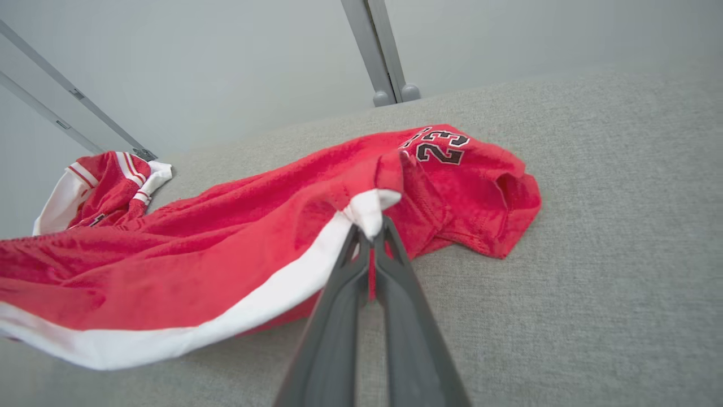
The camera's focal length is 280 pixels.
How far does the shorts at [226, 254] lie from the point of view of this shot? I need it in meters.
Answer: 0.171
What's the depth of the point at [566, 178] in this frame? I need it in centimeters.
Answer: 20.0
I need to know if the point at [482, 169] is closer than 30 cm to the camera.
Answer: Yes.
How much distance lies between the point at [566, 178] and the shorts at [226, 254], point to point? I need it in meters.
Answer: 0.239
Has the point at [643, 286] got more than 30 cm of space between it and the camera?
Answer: No.
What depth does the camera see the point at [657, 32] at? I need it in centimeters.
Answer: 43.3
